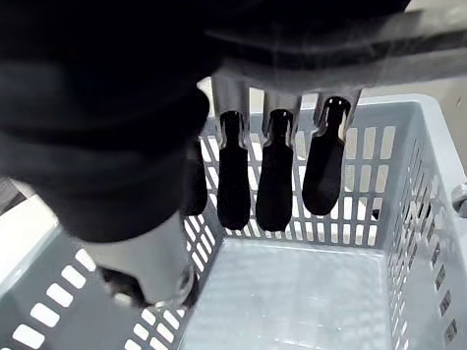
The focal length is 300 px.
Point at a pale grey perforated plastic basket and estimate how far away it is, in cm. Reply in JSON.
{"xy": [378, 297], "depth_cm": 31.6}
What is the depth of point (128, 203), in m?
0.066
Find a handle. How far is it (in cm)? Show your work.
Pixel: (273, 210)
Opposite edges: (273, 230), (275, 110)
Apparent size = √((275 - 273)² + (230 - 110)²) = 120 px
Real size ≈ 5.0 cm
Depth = focal length · real size / apparent size = 300 · 5.0 / 120 = 12.5 cm
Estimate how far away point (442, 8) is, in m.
0.052
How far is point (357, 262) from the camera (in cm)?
34.9
